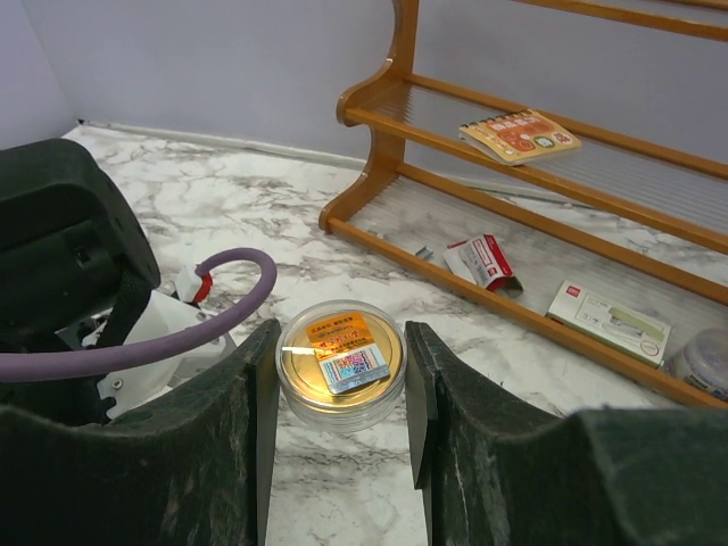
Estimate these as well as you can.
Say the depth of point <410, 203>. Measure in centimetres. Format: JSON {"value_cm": 64.6}
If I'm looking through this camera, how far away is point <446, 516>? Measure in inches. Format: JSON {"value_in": 3.3}
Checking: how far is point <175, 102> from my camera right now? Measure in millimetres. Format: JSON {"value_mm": 758}
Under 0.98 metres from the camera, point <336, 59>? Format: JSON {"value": true}
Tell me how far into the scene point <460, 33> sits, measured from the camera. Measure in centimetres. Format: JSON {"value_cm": 57.0}
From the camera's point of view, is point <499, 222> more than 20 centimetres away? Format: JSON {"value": true}
